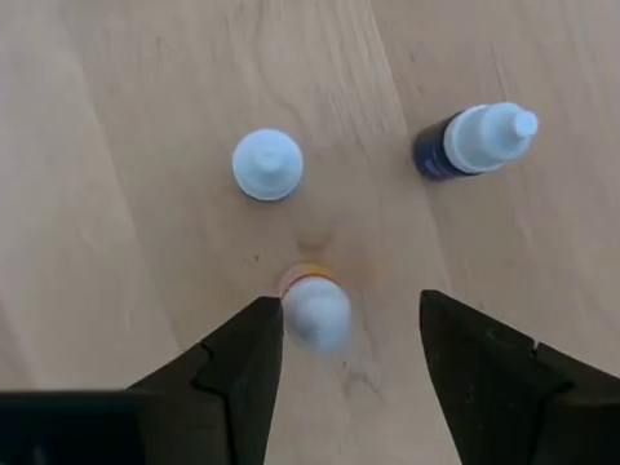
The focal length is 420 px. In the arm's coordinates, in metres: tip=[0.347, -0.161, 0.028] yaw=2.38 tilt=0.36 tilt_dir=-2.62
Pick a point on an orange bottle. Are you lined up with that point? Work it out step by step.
Orange bottle: at (315, 308)
Where the gripper would land: (352, 306)
Gap right in the picture ≈ -0.011 m
Gap up in the picture ≈ 0.002 m
Picture right, in the arm's axes = (cos(yaw), sin(yaw)) = (cos(2.38), sin(2.38)) = (-0.724, 0.690)
Picture up, in the arm's axes = (-sin(yaw), cos(yaw)) = (-0.690, -0.724)
Move = gap right * picture right + gap up * picture up = -0.011 * (-0.724, 0.690) + 0.002 * (-0.690, -0.724) = (0.007, -0.009) m
New position = tip + move = (0.347, -0.161) + (0.007, -0.009) = (0.354, -0.170) m
Length of the move = sqrt(0.007^2 + (-0.009)^2) = 0.011 m
Lined up (within 0.02 m)? 0.011 < 0.02, so yes
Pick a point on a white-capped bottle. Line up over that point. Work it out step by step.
White-capped bottle: at (268, 164)
Where the gripper would land: (352, 306)
Gap right in the picture ≈ -0.022 m
Gap up in the picture ≈ 0.034 m
Picture right, in the arm's axes = (cos(yaw), sin(yaw)) = (cos(2.38), sin(2.38)) = (-0.724, 0.690)
Picture up, in the arm's axes = (-sin(yaw), cos(yaw)) = (-0.690, -0.724)
Move = gap right * picture right + gap up * picture up = -0.022 * (-0.724, 0.690) + 0.034 * (-0.690, -0.724) = (-0.008, -0.040) m
New position = tip + move = (0.347, -0.161) + (-0.008, -0.040) = (0.339, -0.201) m
Length of the move = sqrt((-0.008)^2 + (-0.040)^2) = 0.041 m
Lined up before the move (within 0.02 m)? 0.041 >= 0.02, so no
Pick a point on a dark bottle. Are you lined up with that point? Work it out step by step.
Dark bottle: at (473, 140)
Where the gripper would land: (352, 306)
Gap right in the picture ≈ 0.029 m
Gap up in the picture ≈ 0.042 m
Picture right, in the arm's axes = (cos(yaw), sin(yaw)) = (cos(2.38), sin(2.38)) = (-0.724, 0.690)
Picture up, in the arm's axes = (-sin(yaw), cos(yaw)) = (-0.690, -0.724)
Move = gap right * picture right + gap up * picture up = 0.029 * (-0.724, 0.690) + 0.042 * (-0.690, -0.724) = (-0.050, -0.010) m
New position = tip + move = (0.347, -0.161) + (-0.050, -0.010) = (0.297, -0.171) m
Length of the move = sqrt((-0.050)^2 + (-0.010)^2) = 0.051 m
Lined up (within 0.02 m)? 0.051 >= 0.02, so no
